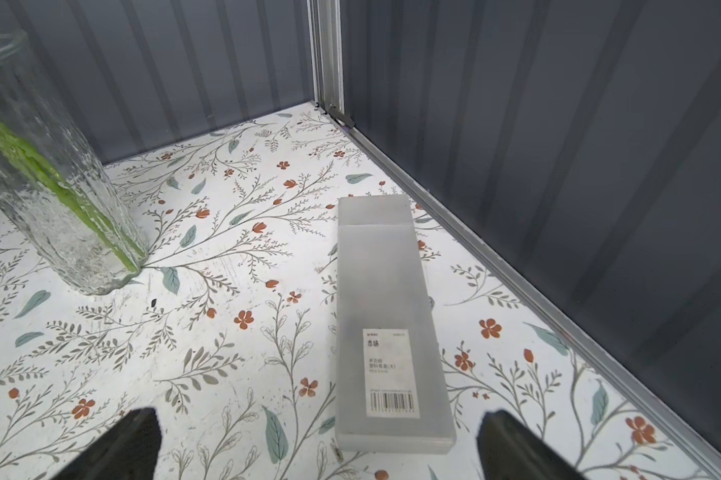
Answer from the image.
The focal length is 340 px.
To fit around the frosted flat box, the fingers should spread 2.7 in.
The longest visible dimension of the frosted flat box is 8.3 in.
